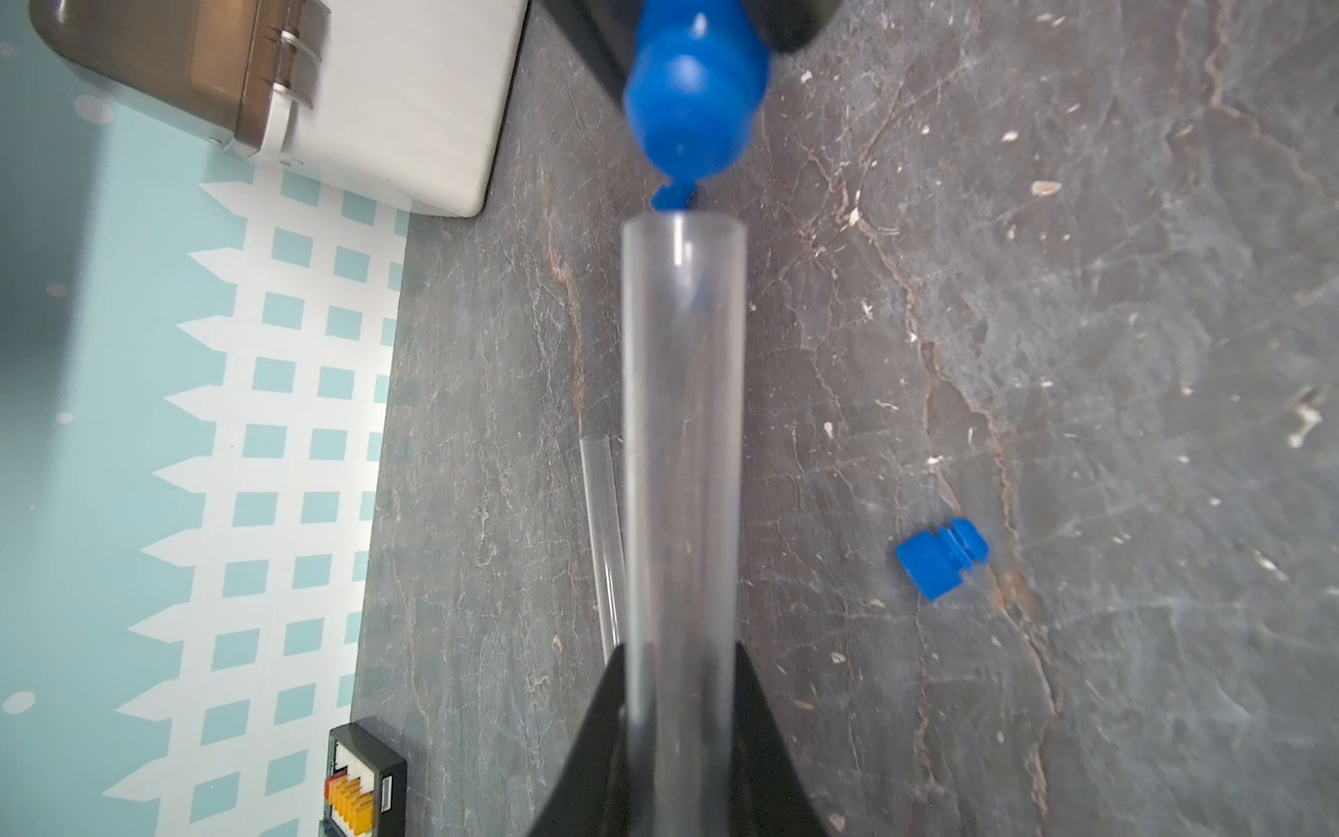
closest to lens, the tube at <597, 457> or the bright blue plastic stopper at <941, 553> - the bright blue plastic stopper
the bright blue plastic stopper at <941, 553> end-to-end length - 21 mm
